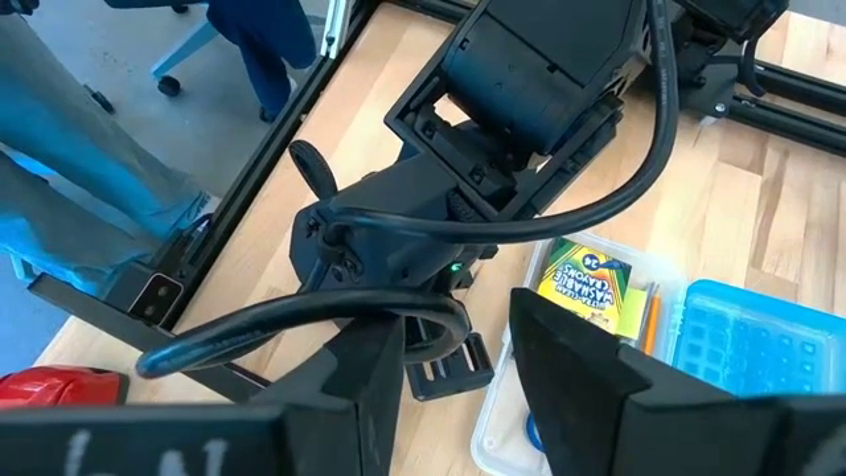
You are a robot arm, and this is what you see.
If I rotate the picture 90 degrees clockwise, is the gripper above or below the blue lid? Above.
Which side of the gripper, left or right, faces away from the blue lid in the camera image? Left.
